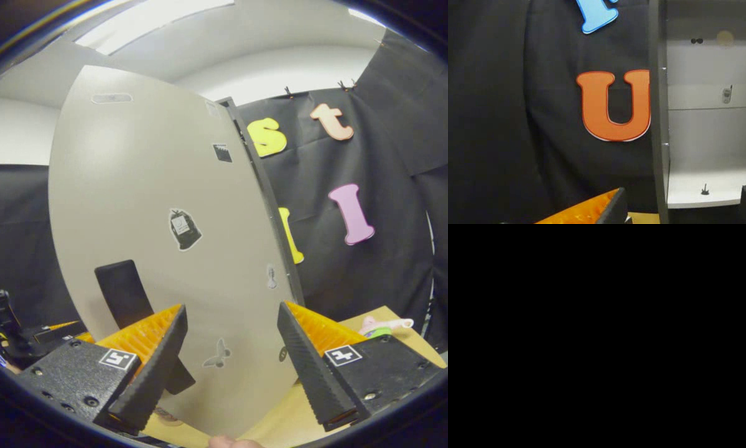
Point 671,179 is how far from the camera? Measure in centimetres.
Roughly 45.3 centimeters
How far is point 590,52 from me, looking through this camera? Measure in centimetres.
Roughly 84.3 centimeters
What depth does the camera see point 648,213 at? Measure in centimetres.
Roughly 76.5 centimeters
